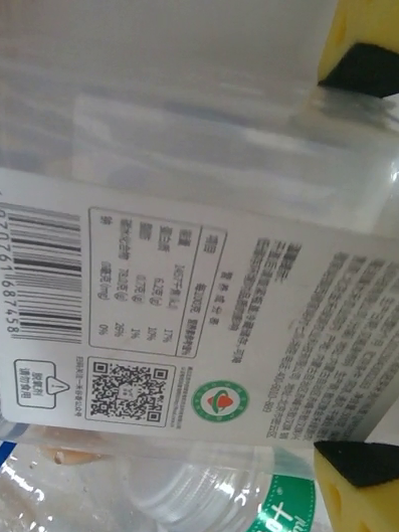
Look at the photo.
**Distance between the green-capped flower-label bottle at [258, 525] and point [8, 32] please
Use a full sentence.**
The actual distance between the green-capped flower-label bottle at [258, 525] and point [8, 32] is close to 0.150 m.

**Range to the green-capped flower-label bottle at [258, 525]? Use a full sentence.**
In camera coordinates, the green-capped flower-label bottle at [258, 525] has a depth of 0.109 m.

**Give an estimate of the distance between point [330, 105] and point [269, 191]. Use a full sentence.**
In the real scene, point [330, 105] and point [269, 191] are separated by 0.027 m, point to point.

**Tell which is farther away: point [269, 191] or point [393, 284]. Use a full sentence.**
Of point [269, 191] and point [393, 284], the one sitting further away is point [269, 191].

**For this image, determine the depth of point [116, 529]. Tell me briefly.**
Point [116, 529] lies at roughly 0.178 m from the camera.

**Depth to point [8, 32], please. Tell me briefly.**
Point [8, 32] appears at a camera distance of 0.104 m.

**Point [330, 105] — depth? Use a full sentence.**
Seen from the camera, point [330, 105] lies at a depth of 0.105 m.

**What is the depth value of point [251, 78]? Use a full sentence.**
From the viewpoint of this photo, point [251, 78] is 0.106 m away.

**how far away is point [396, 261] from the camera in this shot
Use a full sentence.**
Judging by eye, point [396, 261] is 0.070 m from the camera.

